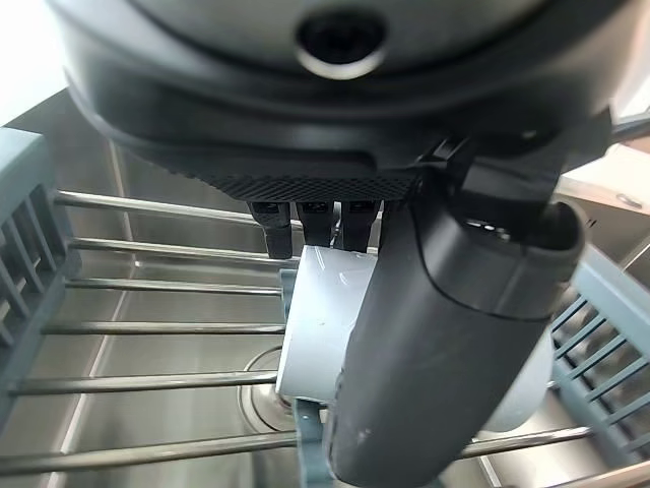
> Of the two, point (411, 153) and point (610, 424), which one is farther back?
Point (610, 424).
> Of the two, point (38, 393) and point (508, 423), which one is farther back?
Point (38, 393).
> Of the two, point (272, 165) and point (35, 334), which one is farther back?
Point (35, 334).
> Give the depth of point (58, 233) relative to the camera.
0.19 meters.
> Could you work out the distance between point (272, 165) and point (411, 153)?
0.03 meters.
